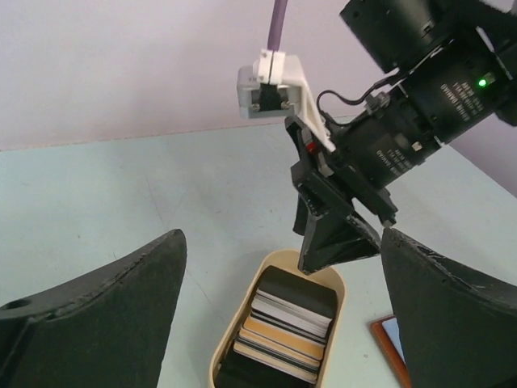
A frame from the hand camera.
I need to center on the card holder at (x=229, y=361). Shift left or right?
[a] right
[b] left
[b] left
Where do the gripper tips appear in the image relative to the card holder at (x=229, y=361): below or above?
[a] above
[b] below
[a] above
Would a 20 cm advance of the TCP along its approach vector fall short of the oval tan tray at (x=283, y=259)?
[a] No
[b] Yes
[a] No
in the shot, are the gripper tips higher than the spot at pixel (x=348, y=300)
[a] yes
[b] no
[a] yes
